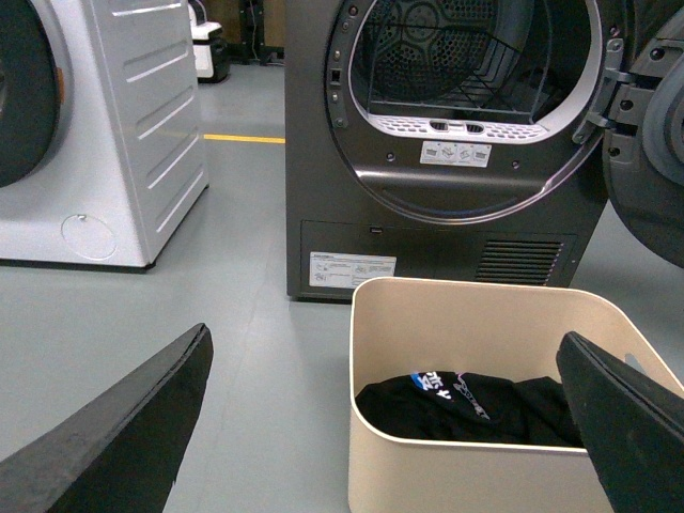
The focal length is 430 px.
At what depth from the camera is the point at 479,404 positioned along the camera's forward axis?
0.649 m

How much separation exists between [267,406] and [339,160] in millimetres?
437

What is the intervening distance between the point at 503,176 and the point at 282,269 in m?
0.548

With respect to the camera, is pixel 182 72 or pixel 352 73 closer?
pixel 352 73

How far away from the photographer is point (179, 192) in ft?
3.843

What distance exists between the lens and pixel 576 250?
0.859 meters

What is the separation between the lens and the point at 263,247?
3.737 ft

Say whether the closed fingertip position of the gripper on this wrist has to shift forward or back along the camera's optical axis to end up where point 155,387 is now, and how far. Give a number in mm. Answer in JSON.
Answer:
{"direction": "back", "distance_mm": 27}

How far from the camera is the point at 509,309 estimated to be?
62.2 centimetres

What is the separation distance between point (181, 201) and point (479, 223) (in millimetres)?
810

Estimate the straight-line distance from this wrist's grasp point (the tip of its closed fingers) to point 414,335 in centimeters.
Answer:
56.3

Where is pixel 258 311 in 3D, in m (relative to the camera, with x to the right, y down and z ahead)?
(-0.177, 0.103, 0.906)

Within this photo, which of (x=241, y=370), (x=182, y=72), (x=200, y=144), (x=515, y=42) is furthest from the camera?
(x=200, y=144)

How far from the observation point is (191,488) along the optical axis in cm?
57.2

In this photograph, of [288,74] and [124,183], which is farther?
[124,183]

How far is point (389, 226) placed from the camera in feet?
2.713

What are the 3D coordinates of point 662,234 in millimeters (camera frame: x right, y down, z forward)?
(545, -48, 718)

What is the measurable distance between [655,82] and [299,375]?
2.430ft

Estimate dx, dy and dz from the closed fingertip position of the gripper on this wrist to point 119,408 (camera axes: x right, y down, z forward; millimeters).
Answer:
(-47, 6, -32)

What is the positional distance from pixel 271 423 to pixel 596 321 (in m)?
0.504

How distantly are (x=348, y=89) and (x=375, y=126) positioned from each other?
0.079m

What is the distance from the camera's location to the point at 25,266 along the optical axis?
100.0 centimetres

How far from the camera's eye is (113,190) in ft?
2.881

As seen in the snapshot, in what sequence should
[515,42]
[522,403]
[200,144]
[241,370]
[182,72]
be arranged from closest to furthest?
[522,403] → [241,370] → [515,42] → [182,72] → [200,144]

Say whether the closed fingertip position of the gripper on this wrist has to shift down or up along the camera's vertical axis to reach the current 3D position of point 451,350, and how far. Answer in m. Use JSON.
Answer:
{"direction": "down", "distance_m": 0.118}

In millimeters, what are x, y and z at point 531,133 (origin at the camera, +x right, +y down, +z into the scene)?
(343, -234, 765)

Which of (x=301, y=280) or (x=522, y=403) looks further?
(x=301, y=280)
